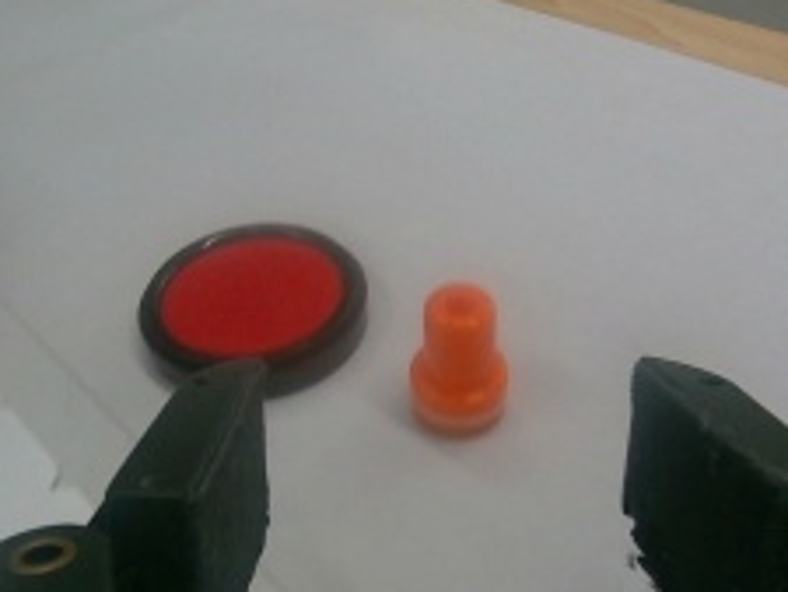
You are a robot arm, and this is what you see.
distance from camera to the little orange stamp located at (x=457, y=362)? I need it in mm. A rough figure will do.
190 mm

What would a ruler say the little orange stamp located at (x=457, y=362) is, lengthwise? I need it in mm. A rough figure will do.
40 mm

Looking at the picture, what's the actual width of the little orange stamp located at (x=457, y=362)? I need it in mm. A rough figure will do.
25 mm

